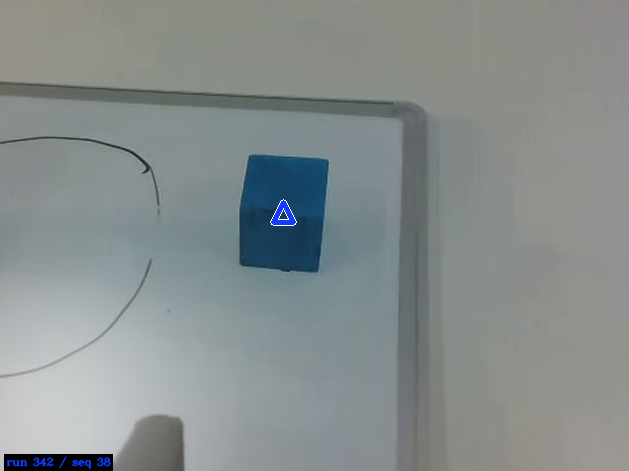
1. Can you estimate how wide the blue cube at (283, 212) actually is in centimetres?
4.7
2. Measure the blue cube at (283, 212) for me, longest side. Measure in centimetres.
6.9
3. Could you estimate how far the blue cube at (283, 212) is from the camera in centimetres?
44.2
